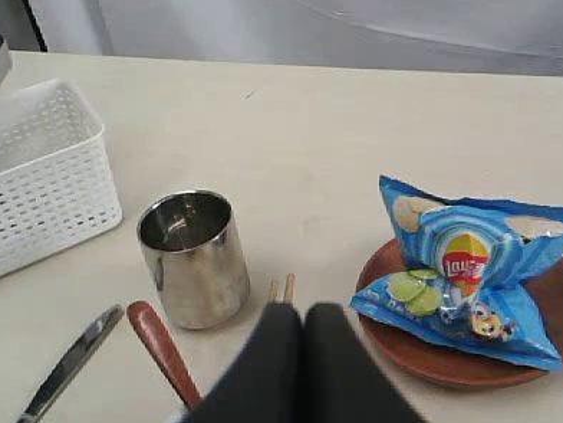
Q1. If the camera pans left, does the cup leave the frame later or earlier than whatever is at the centre right now?
A. earlier B. later
A1. B. later

Q2. If the right half of the photo were blacked out, could you still see the cup?
A. yes B. no
A2. A. yes

